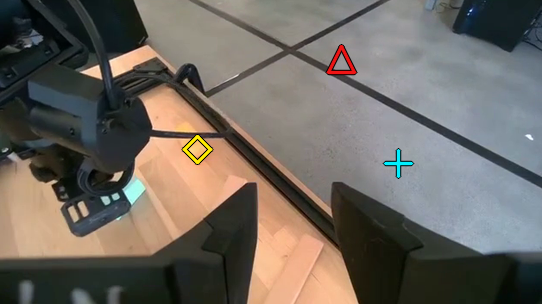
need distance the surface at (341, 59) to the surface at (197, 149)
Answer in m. About 1.91m
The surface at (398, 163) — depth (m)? About 1.48m
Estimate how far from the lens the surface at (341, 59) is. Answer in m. About 2.14m
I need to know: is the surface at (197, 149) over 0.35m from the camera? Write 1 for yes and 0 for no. 1
